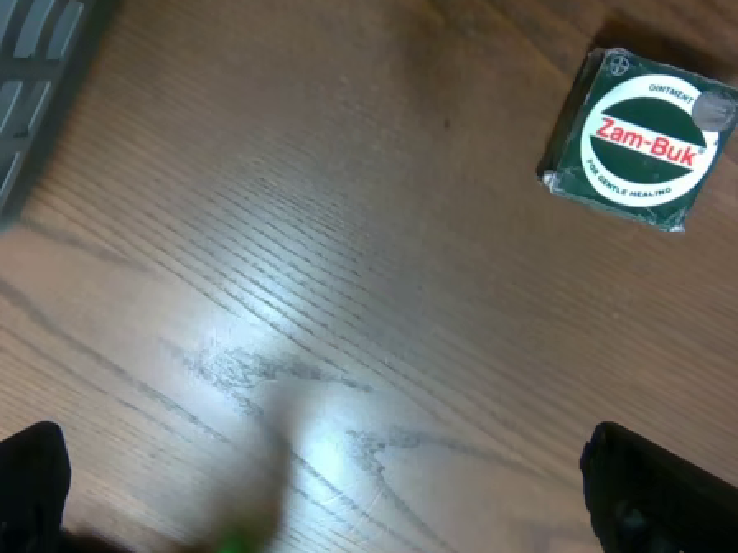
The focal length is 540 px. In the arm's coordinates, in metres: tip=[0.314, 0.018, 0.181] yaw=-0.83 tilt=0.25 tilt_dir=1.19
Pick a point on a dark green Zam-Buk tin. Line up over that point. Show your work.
Dark green Zam-Buk tin: pixel (651, 116)
Where the gripper would land: (358, 245)
Offset right in the picture: about 0.124 m
Offset up in the picture: about 0.067 m
Picture right, in the arm's axes = (cos(yaw), sin(yaw)) = (cos(-0.83), sin(-0.83)) = (0.675, -0.738)
Picture up, in the arm's axes = (-sin(yaw), cos(yaw)) = (0.738, 0.675)
Move = offset right * picture right + offset up * picture up = 0.124 * (0.675, -0.738) + 0.067 * (0.738, 0.675) = (0.133, -0.046) m
New position = tip + move = (0.314, 0.018) + (0.133, -0.046) = (0.447, -0.028) m
Distance to move = sqrt(0.133^2 + (-0.046)^2) = 0.141 m
Lined up before the move (within 0.02 m)? 0.141 >= 0.02, so no
